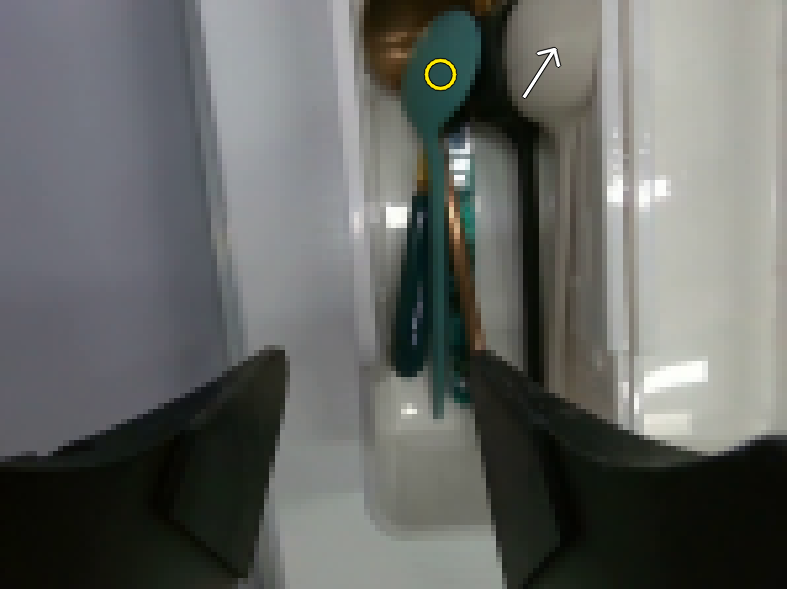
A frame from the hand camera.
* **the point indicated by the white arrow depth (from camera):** 6.4 inches.
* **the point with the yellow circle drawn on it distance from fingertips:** 4.2 inches.
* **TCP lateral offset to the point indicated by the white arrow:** Right by 2.3 inches.
